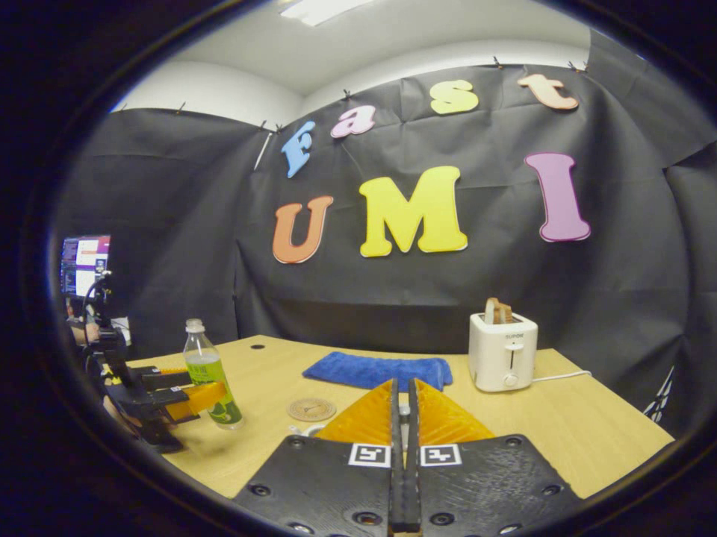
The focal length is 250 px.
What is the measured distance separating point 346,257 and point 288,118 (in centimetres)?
134.2

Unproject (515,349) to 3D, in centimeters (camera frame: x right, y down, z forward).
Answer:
(26.9, 16.4, 33.1)

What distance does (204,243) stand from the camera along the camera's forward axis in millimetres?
920

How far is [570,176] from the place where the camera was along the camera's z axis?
40.1 centimetres

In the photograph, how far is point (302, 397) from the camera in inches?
16.75

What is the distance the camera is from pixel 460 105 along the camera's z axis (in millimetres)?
638

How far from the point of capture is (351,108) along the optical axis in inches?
37.01

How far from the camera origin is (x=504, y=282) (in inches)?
21.21

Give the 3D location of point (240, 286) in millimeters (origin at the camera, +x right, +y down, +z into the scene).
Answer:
(-548, 90, 1011)

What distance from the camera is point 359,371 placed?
532 mm

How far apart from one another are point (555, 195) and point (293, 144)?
1216mm

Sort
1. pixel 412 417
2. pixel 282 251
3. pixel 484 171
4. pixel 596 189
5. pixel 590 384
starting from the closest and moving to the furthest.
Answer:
pixel 412 417 → pixel 590 384 → pixel 596 189 → pixel 484 171 → pixel 282 251

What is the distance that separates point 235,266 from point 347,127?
874 millimetres

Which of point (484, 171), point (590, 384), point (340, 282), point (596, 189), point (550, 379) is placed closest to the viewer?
point (590, 384)

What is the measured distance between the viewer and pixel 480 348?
392 mm

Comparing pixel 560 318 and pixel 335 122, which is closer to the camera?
pixel 560 318

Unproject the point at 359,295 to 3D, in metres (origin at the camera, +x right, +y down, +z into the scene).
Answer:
(0.002, 0.097, 0.751)

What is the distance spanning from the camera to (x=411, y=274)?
680 millimetres

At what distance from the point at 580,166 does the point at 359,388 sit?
862 mm

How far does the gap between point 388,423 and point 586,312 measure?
64.9cm

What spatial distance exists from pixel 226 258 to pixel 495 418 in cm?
115.2

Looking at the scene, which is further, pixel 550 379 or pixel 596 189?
pixel 596 189

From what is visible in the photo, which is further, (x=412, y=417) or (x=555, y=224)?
(x=555, y=224)
